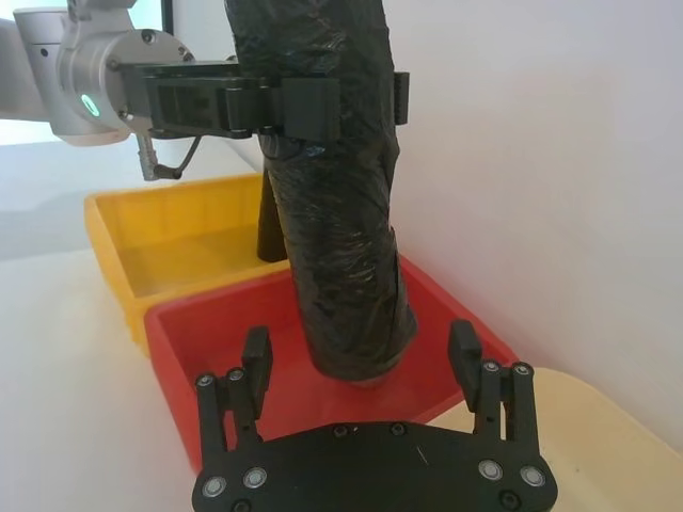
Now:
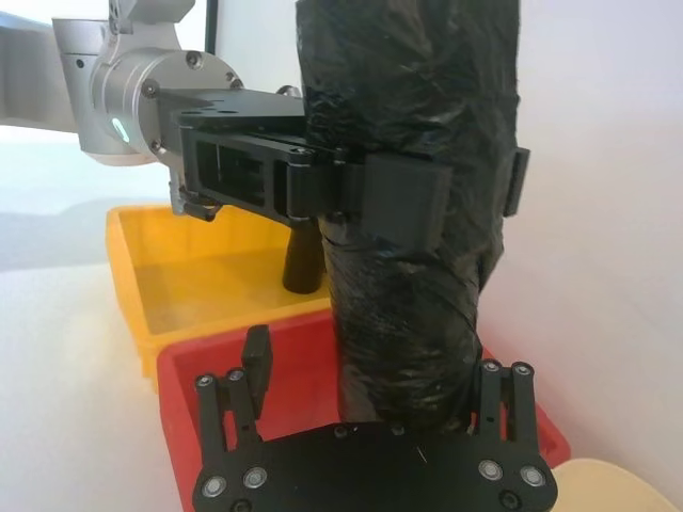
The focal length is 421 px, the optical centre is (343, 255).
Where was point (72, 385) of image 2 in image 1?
[67, 356]
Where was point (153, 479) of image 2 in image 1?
[152, 427]
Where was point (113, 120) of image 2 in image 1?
[82, 96]
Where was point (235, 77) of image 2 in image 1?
[186, 51]
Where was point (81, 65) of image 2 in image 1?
[46, 54]
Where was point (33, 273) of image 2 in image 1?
[18, 263]
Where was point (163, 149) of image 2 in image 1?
[131, 116]
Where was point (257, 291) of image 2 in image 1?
[234, 263]
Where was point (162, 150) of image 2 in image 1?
[130, 117]
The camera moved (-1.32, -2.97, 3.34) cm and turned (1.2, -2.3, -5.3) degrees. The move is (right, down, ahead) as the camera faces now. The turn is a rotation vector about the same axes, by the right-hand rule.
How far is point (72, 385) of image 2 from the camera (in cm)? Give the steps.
Same point in image 1: (67, 356)
Lens distortion: small
With the camera's turn undone = (67, 356) rotated by (-1.2, 2.3, 5.3) degrees = (81, 338)
Shift in y = 338 - 385 = -47 px
Pixels from centre = 338 - 255 = 83 px
Depth = (focal length * move down - pixels from centre * move ahead) / shift = (421 * (-2.97) - 83 * 3.34) / (-47) = (-1250.37 - 277.22) / (-47) = -1527.59 / (-47) = 32.5 cm
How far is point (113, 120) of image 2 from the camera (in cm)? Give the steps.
Same point in image 1: (82, 96)
Lens distortion: small
With the camera's turn undone = (82, 96) rotated by (-1.2, 2.3, 5.3) degrees = (122, 88)
Shift in y = 88 - 120 = -32 px
Pixels from centre = 88 - 255 = -167 px
Depth = (focal length * move down - pixels from centre * move ahead) / shift = (421 * (-2.97) - (-167) * 3.34) / (-32) = (-1250.37 - (-557.78)) / (-32) = -692.59 / (-32) = 21.6 cm
